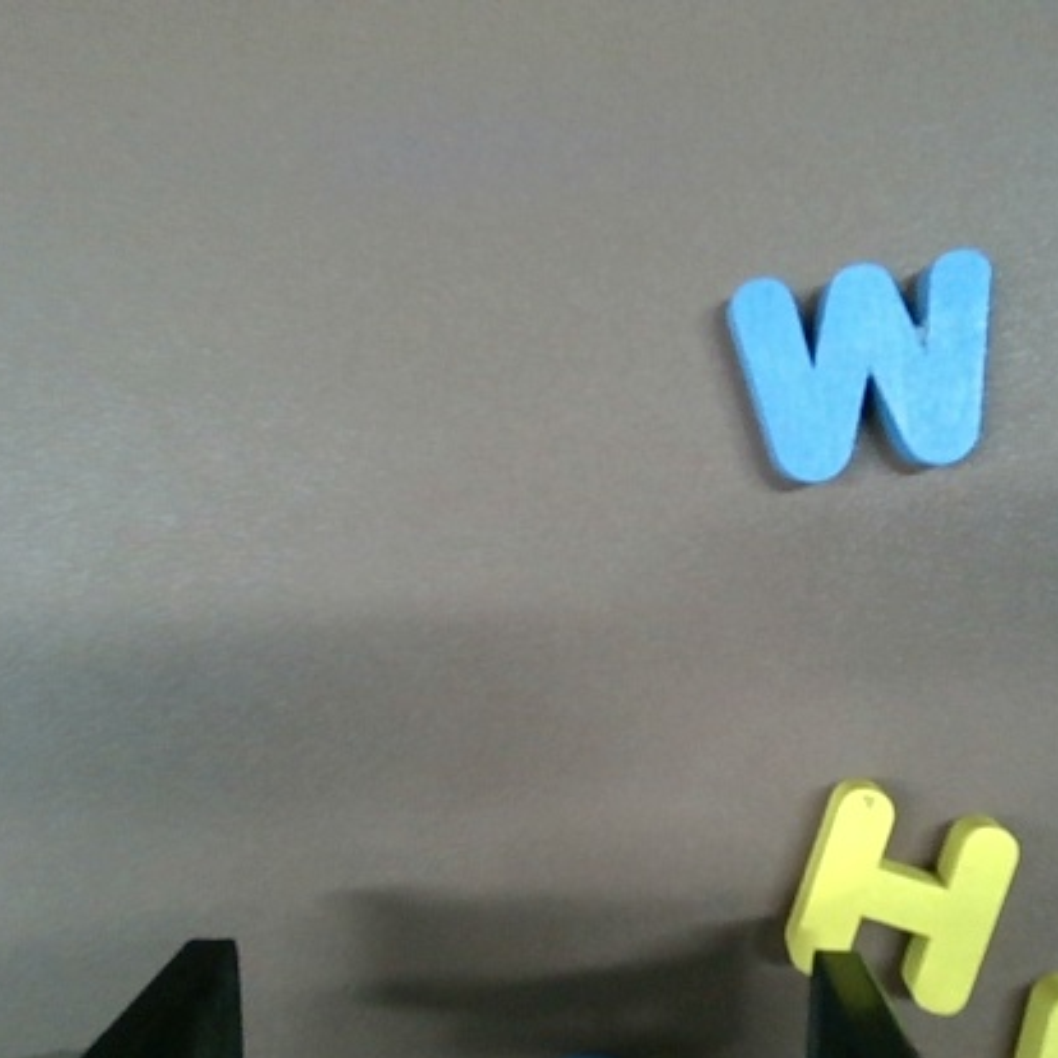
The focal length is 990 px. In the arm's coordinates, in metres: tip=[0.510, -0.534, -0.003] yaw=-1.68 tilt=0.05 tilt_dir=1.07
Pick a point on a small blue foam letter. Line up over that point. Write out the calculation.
Small blue foam letter: at (923, 364)
Spot straight below the gripper: (528, 987)
Error right in the picture ≈ 0.063 m
Error up in the picture ≈ 0.102 m
Picture right, in the arm's axes = (cos(yaw), sin(yaw)) = (cos(-1.68), sin(-1.68)) = (-0.109, -0.994)
Picture up, in the arm's axes = (-sin(yaw), cos(yaw)) = (0.994, -0.109)
Move = error right × picture right + error up × picture up = 0.063 × (-0.109, -0.994) + 0.102 × (0.994, -0.109) = (0.095, -0.074) m
Target = tip + move = (0.510, -0.534) + (0.095, -0.074) = (0.605, -0.608) m
Length of the move = √(0.095² + (-0.074)²) = 0.120 m
Lined up before the move (within 0.02 m)? 0.120 ≥ 0.02, so no
